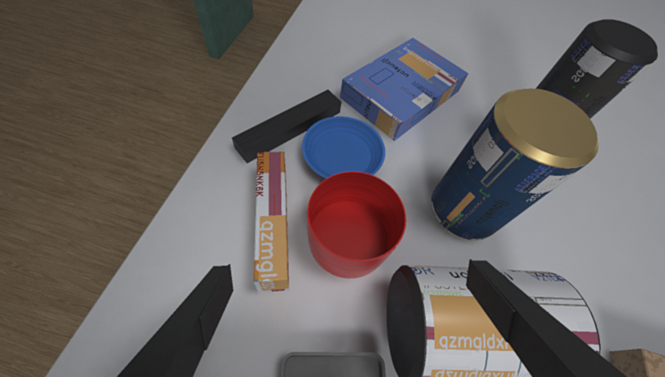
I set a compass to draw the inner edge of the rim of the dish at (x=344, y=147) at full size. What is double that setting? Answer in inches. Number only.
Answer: 3.1
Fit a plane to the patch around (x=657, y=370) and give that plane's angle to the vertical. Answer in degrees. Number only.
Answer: 90
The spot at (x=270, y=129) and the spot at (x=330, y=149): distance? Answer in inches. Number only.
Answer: 2.5
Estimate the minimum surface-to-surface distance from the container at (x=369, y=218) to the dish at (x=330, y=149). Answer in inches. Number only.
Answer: 0.5
